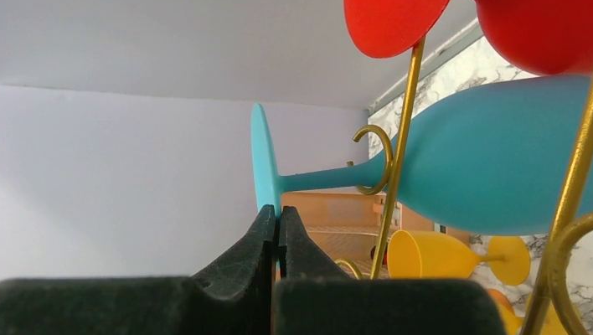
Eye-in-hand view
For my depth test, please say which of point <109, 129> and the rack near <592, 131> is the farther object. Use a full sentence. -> For point <109, 129> versus the rack near <592, 131>, the deeper object is point <109, 129>.
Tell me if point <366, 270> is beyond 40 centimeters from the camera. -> Yes.
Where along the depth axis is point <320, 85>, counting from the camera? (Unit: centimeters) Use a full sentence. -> The distance between the lens and point <320, 85> is 88.2 centimeters.
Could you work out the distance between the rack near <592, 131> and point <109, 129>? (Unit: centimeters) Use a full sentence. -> As the crow flies, the rack near <592, 131> to point <109, 129> is 96.1 centimeters.
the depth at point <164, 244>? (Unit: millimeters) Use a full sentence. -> From the lens, point <164, 244> is about 869 millimeters away.
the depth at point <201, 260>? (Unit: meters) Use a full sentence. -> The range from the camera to point <201, 260> is 0.881 meters.
